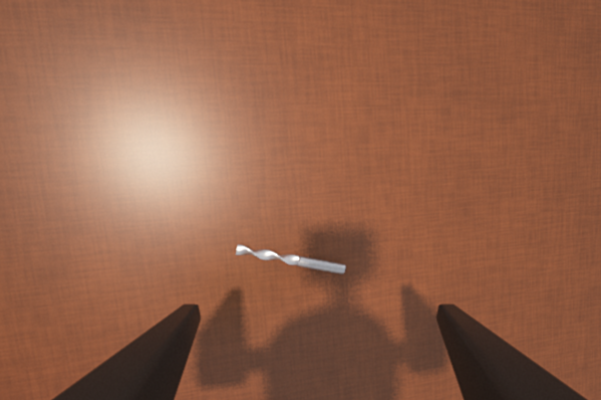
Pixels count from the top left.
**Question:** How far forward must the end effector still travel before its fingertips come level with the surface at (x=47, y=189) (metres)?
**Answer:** about 0.063 m

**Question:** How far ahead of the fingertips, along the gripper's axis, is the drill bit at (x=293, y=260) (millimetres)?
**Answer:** about 69 mm

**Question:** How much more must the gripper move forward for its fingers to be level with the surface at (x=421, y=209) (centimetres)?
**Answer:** about 10.2 cm

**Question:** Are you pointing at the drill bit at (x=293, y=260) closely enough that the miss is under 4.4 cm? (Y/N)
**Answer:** Y

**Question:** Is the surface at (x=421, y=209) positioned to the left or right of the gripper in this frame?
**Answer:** right

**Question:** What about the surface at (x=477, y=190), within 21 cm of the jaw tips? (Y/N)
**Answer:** Y

